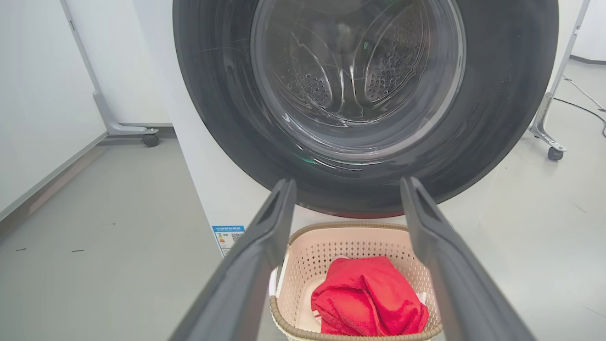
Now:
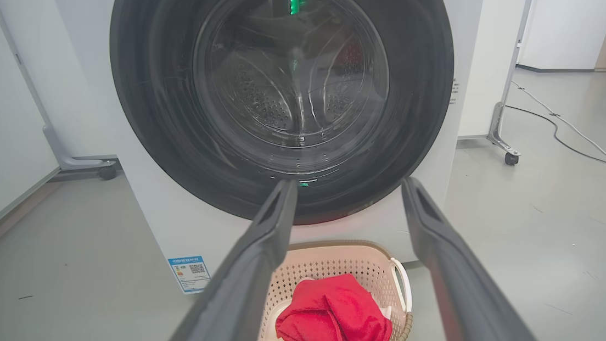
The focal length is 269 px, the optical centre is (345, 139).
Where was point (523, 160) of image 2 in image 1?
[568, 156]
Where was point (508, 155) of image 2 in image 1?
[551, 149]
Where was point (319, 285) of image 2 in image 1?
[355, 264]
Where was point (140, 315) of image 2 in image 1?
[182, 275]
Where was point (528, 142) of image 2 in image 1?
[573, 137]
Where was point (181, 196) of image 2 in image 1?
[228, 167]
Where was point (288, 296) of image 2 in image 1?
[322, 272]
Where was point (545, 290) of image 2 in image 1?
[584, 293]
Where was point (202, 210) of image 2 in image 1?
[247, 182]
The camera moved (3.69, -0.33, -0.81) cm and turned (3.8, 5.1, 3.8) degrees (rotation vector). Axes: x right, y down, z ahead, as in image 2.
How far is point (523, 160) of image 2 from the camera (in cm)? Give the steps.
Same point in image 1: (568, 156)
Lens distortion: small
Corrected for the turn = (568, 156) rotated by (-3.8, -5.1, -3.8) degrees = (532, 159)
Shift in x = 532 - 523 = 9 px, too small to triangulate
Estimated depth ≈ 107.5 cm
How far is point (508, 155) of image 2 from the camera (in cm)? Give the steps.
Same point in image 1: (551, 149)
Lens distortion: small
Corrected for the turn = (551, 149) rotated by (-3.8, -5.1, -3.8) degrees = (517, 154)
Shift in x = 517 - 508 = 9 px, too small to triangulate
Estimated depth ≈ 105.2 cm
